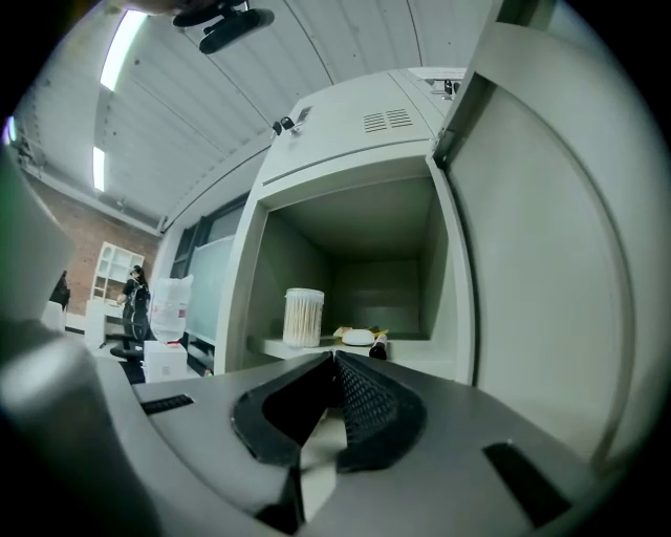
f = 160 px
The spot at pixel (262, 151) appears at a camera distance of 1313 mm.
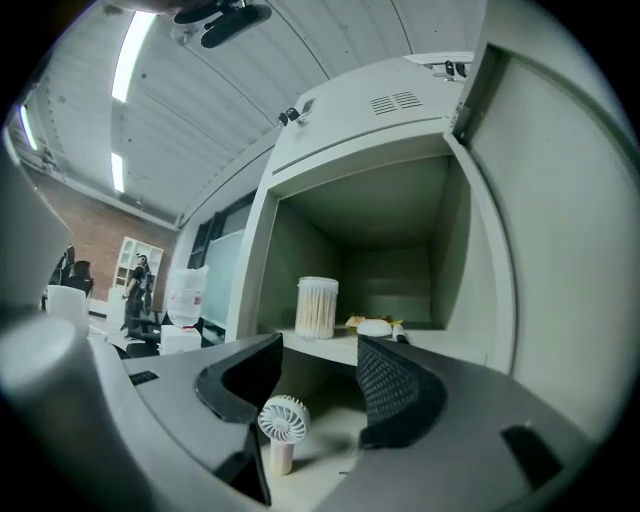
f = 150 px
The spot at pixel (271, 303) appears at a camera distance of 252 mm.
